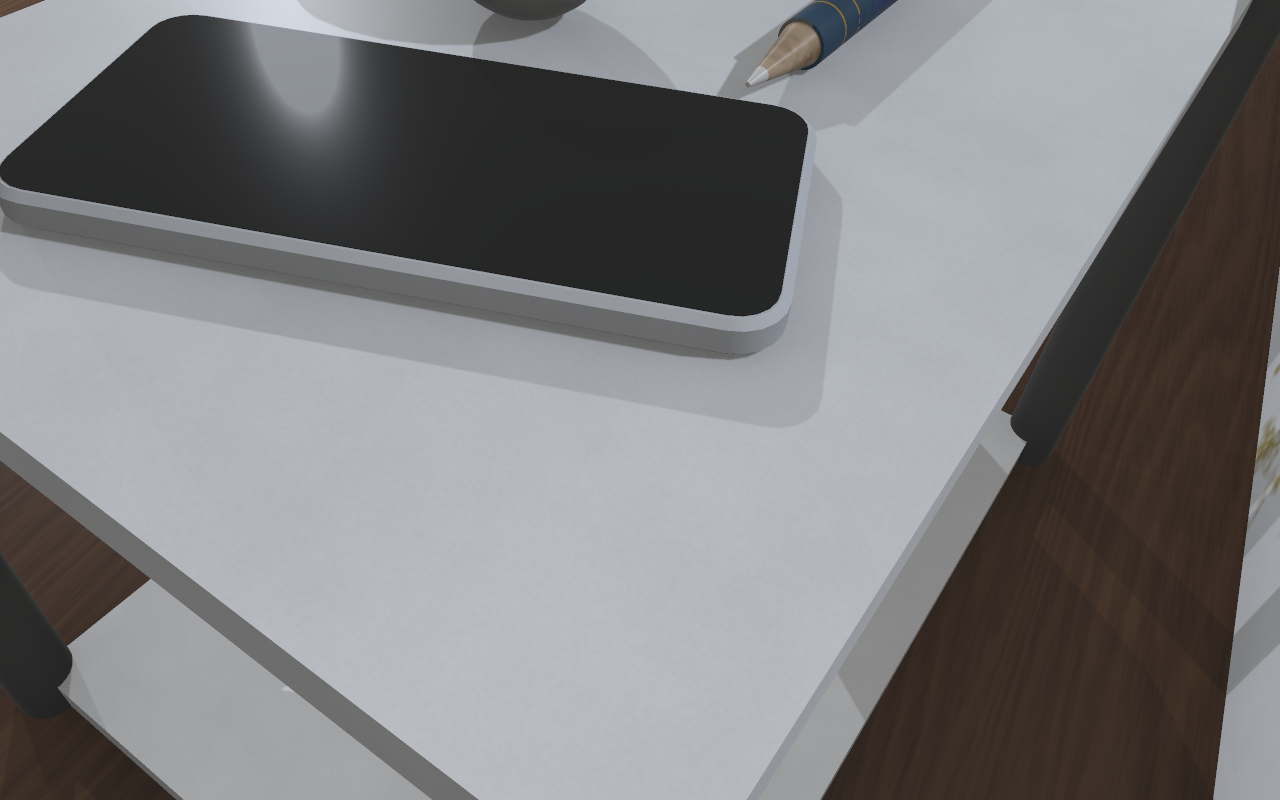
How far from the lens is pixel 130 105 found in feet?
0.64

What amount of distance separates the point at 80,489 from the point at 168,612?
0.750ft

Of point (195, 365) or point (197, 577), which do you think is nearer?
point (197, 577)

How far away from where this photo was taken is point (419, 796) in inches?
12.26

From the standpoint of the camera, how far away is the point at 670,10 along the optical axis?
0.25 meters

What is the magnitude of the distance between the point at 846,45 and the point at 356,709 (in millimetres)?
190

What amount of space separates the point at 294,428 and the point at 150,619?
23.5cm

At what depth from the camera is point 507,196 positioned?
18.2cm

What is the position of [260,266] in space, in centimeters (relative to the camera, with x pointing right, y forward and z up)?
(-6.5, 17.5, 2.3)

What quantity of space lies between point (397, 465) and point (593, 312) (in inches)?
1.60

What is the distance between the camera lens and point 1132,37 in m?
0.26

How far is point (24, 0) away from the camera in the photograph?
25.72 inches

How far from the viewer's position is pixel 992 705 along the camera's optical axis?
0.36 metres

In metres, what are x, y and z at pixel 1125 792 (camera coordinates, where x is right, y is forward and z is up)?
(0.160, 0.338, -0.130)

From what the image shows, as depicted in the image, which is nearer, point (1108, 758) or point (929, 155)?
point (929, 155)

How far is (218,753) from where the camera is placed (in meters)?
0.32

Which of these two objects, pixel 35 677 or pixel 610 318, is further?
pixel 35 677
